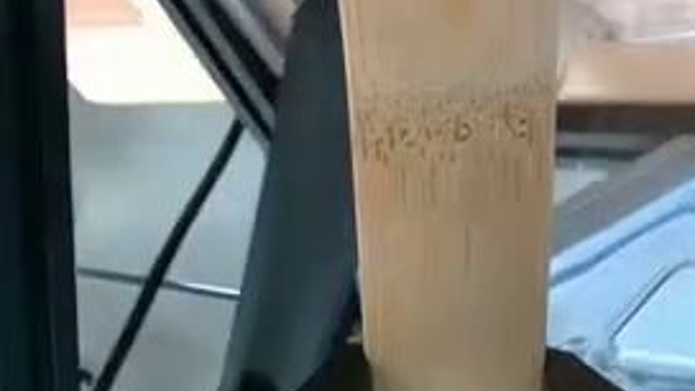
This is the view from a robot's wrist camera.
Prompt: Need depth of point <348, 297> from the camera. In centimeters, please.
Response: Approx. 19 cm

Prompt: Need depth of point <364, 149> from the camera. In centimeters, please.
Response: Approx. 9 cm

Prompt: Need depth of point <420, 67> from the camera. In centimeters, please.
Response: Approx. 8 cm

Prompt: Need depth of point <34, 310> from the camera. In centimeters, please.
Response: Approx. 17 cm

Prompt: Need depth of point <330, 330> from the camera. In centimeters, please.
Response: Approx. 19 cm

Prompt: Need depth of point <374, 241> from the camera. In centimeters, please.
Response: Approx. 9 cm

